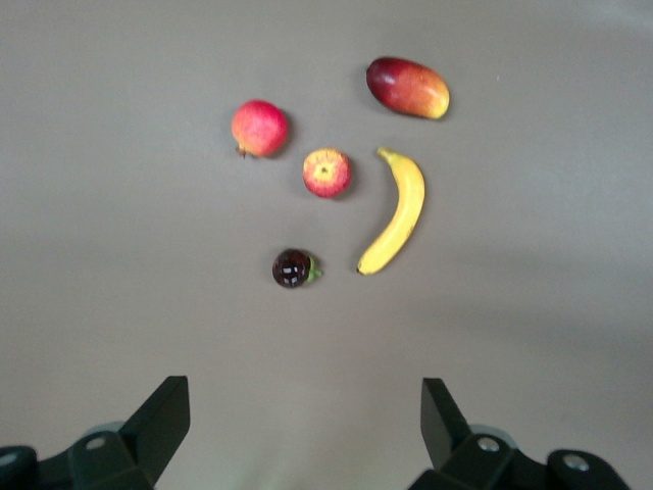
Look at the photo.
Input: The apple located at (328,168): lateral and vertical shift needed to align the TCP? No need to be exact.
Output: right 1 cm; up 14 cm
